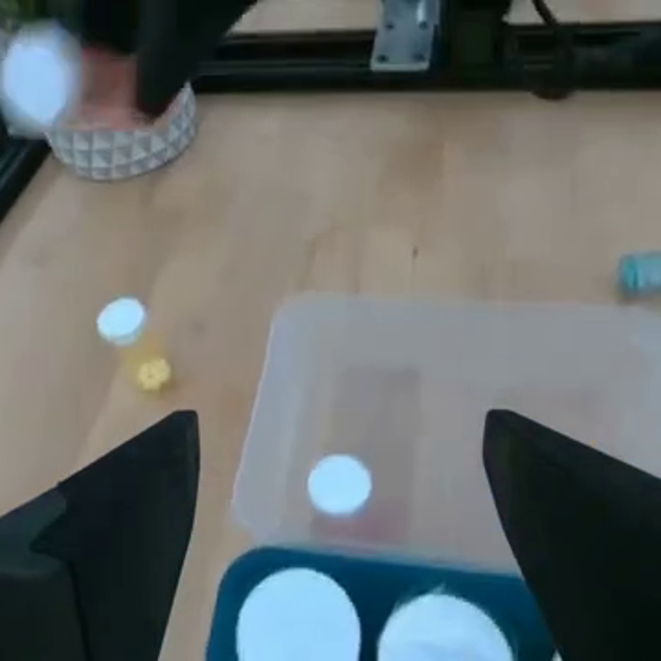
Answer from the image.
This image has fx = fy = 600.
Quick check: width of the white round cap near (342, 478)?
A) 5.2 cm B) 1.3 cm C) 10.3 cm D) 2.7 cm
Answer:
D
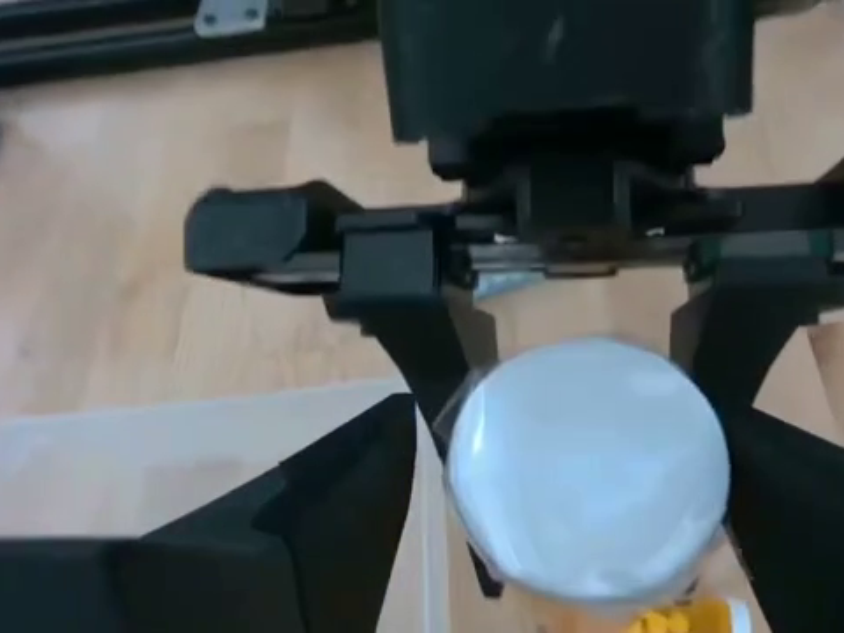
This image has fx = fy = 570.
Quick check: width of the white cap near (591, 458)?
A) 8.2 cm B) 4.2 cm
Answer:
B
